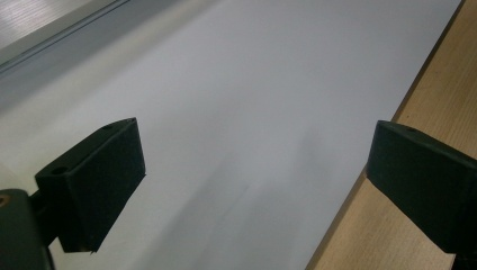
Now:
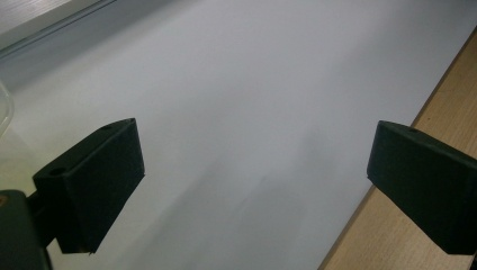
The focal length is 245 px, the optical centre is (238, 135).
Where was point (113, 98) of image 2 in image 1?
[96, 116]
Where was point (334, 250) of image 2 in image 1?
[321, 253]
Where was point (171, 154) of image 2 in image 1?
[155, 168]
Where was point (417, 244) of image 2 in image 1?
[402, 242]
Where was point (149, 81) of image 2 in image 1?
[131, 97]
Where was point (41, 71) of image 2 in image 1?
[23, 93]
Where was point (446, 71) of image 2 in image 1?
[421, 69]
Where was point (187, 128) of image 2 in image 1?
[170, 142]
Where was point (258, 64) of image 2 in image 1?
[238, 74]
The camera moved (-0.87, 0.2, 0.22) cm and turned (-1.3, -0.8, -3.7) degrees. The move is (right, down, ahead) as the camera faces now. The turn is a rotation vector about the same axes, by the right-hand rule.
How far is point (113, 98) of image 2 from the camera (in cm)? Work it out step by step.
In image 1: (96, 116)
Lens distortion: small
Corrected for the turn = (96, 116) rotated by (1.3, 0.8, 3.7) degrees = (102, 102)
Parallax in x = 102 − 113 = -11 px
Pixels from centre = 102 − 238 = -136 px
Depth = (focal length × move right − pixels from centre × move ahead) / parallax = (245 × (-0.87) − (-136) × 0.22) / (-11) = (-213.15 − (-29.92)) / (-11) = -183.23 / (-11) = 16.7 cm
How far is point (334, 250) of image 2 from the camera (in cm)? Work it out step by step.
In image 1: (321, 253)
Lens distortion: small
Corrected for the turn = (321, 253) rotated by (1.3, 0.8, 3.7) degrees = (316, 252)
Parallax in x = 316 − 334 = -18 px
Pixels from centre = 316 − 238 = 78 px
Depth = (focal length × move right − pixels from centre × move ahead) / parallax = (245 × (-0.87) − 78 × 0.22) / (-18) = (-213.15 − 17.16) / (-18) = -230.31 / (-18) = 12.8 cm
